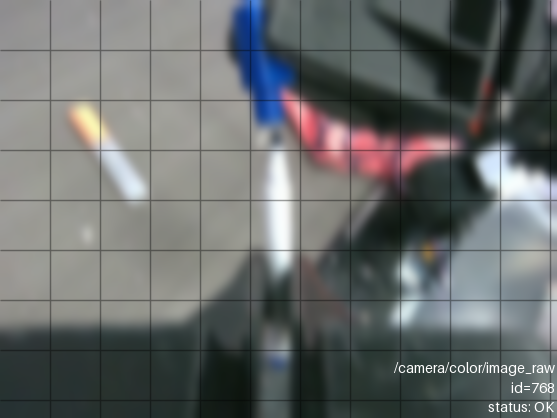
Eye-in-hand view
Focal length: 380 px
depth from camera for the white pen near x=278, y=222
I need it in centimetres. 12.4
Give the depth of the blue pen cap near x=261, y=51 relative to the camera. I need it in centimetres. 10.8
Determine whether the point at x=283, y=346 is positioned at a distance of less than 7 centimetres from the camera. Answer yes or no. No
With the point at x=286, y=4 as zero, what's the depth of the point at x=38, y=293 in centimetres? 22.2
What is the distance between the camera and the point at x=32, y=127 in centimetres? 38.1
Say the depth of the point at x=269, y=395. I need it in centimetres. 36.7
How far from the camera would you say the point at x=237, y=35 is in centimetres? 11.0
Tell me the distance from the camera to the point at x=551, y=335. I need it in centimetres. 51.7
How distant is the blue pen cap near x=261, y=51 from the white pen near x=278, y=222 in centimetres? 5.1
